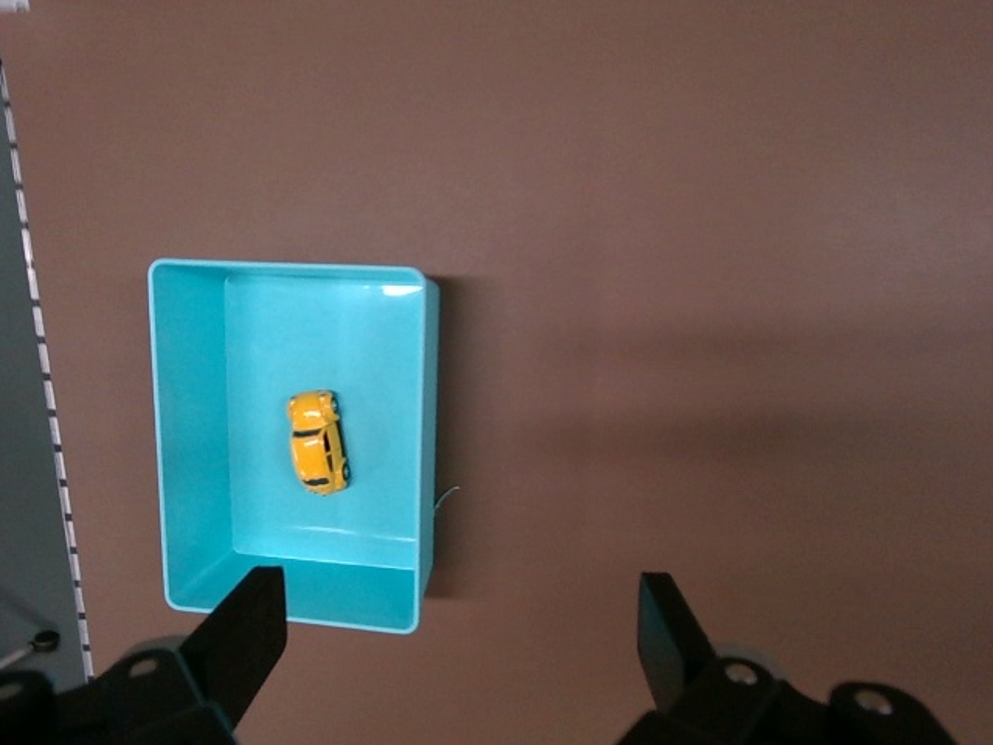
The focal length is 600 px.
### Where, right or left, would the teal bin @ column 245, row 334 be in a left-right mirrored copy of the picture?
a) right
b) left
a) right

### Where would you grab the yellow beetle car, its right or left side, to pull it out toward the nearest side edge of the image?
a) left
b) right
a) left

